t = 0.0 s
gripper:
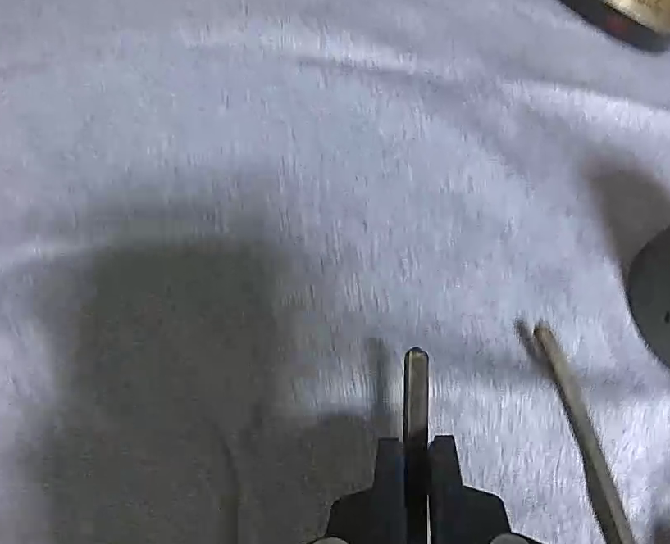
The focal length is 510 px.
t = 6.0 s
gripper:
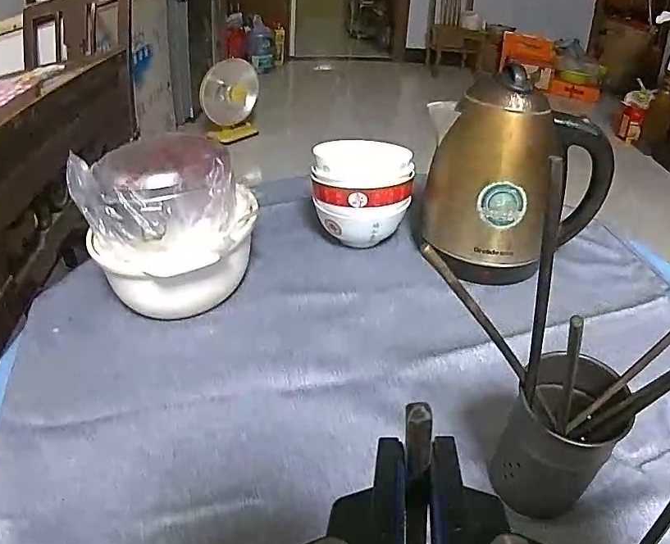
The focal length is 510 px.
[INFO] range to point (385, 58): 450 cm
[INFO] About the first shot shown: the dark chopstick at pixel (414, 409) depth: 14 cm
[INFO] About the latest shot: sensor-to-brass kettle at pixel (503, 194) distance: 49 cm
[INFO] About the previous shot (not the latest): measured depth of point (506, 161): 22 cm
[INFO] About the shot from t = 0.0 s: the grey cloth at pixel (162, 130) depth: 19 cm
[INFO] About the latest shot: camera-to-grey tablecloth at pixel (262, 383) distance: 43 cm
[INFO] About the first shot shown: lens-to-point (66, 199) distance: 17 cm
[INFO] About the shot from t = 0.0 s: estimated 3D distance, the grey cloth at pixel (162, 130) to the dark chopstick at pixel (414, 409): 15 cm
